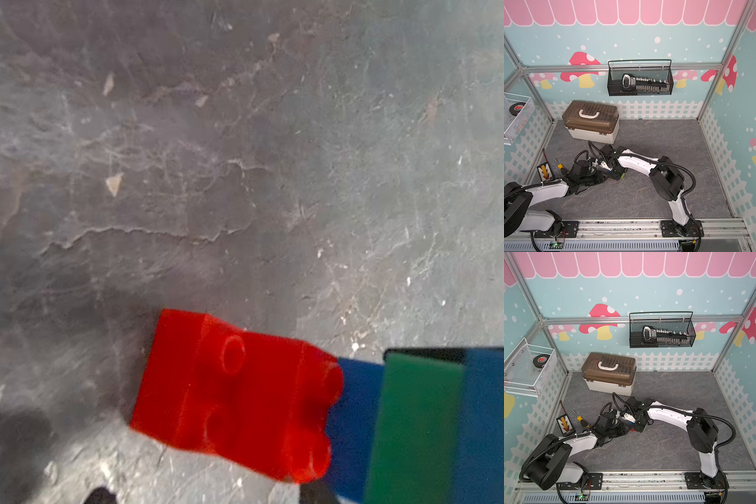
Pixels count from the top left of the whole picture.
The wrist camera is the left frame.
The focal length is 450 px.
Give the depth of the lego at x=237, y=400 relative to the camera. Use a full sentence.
The depth of the lego at x=237, y=400 is 0.117 m.
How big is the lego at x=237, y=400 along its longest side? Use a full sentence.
In the real world, the longest dimension of the lego at x=237, y=400 is about 0.050 m.
